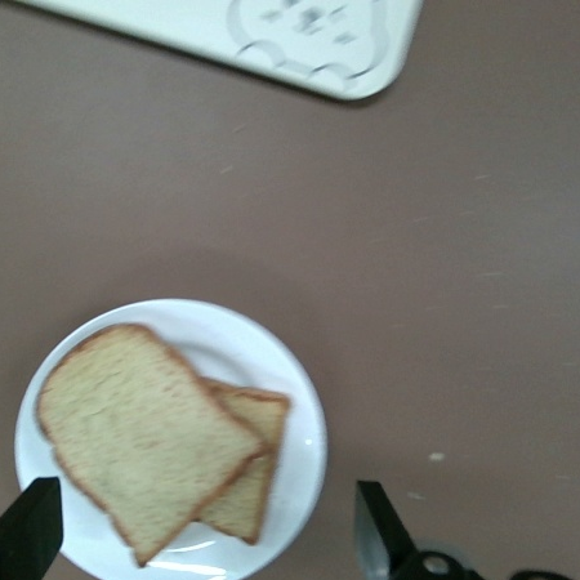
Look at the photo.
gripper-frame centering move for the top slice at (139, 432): 0.06 meters to the left and 0.04 meters down
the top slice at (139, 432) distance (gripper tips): 0.19 meters
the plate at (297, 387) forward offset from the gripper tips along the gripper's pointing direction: 0.20 meters
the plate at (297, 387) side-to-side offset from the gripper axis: 0.05 meters to the right
